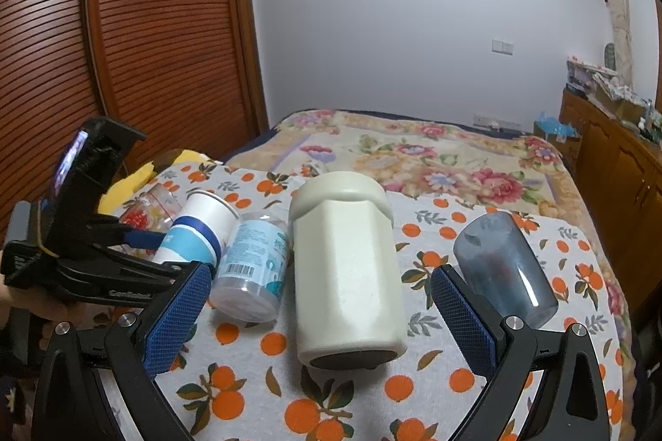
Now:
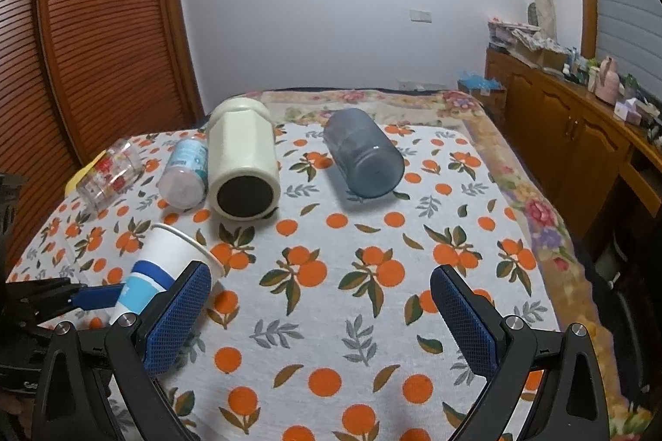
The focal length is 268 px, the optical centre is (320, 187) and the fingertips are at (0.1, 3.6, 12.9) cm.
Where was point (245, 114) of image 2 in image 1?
[358, 209]
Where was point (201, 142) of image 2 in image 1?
[277, 224]
